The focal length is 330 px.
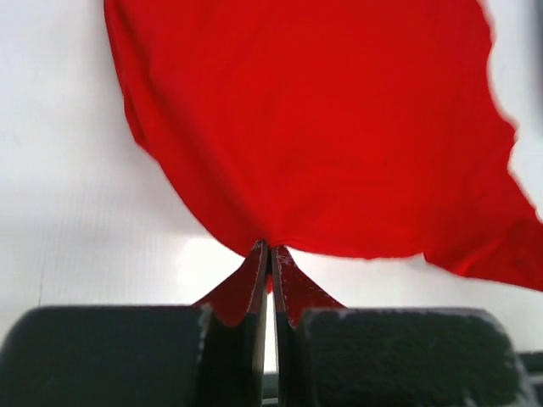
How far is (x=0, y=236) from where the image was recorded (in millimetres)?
288

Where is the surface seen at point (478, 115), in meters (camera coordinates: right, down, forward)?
(0.287, -0.130, 0.461)

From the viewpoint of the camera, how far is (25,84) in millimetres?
302

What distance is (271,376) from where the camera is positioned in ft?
0.31

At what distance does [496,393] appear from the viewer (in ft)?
0.09

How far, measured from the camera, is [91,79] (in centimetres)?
32.2

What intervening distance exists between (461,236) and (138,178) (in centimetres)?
39.1

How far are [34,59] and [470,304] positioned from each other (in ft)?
1.98

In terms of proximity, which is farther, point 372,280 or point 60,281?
point 372,280

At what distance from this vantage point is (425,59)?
0.44 meters

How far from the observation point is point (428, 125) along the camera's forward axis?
42.2 cm

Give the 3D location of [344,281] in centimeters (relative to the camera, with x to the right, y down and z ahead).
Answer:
(8.7, 8.8, 40.7)

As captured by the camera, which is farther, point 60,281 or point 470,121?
point 470,121

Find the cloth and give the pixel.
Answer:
[339,127]

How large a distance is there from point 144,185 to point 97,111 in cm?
8.3

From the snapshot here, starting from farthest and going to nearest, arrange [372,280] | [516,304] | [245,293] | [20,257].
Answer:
[516,304]
[372,280]
[20,257]
[245,293]

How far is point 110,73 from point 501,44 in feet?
1.97

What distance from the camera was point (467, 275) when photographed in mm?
421
